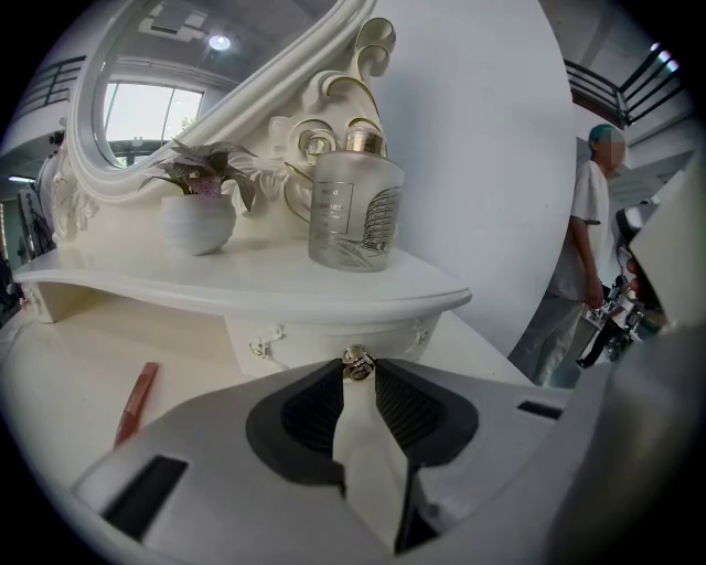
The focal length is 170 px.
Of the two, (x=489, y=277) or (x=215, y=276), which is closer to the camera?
(x=215, y=276)

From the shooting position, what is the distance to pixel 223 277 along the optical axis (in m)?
0.079

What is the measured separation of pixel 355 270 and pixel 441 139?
472 mm

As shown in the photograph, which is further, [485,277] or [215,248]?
[485,277]

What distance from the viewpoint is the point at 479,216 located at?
33.8 cm

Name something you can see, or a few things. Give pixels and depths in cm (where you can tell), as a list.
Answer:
- small drawer [332,334]: 11.0 cm
- bystander [590,222]

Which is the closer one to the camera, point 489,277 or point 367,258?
point 367,258

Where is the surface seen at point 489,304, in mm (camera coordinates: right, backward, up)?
(358, -372, -65)

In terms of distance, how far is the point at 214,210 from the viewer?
0.088 metres

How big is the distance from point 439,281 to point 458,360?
115 millimetres

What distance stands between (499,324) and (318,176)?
0.536 meters

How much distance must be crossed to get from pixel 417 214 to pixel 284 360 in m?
0.449

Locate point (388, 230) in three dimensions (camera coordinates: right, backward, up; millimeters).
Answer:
(23, -109, 34)

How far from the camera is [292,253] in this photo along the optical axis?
0.130 m

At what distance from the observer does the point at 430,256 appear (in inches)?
16.93

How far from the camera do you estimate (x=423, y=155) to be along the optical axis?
0.363 meters

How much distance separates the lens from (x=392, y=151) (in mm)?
400

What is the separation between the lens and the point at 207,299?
0.063 metres
